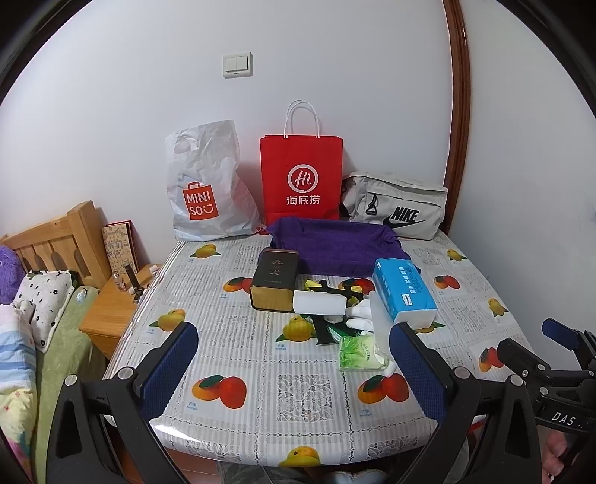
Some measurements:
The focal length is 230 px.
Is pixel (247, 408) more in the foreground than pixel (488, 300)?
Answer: yes
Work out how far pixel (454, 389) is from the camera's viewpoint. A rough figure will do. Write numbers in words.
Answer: two inches
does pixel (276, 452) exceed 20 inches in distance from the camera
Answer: no
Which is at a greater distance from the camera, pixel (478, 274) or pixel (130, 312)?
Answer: pixel (130, 312)
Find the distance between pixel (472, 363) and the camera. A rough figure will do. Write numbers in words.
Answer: twelve inches
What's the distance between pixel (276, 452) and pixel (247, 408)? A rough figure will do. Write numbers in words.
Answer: three inches
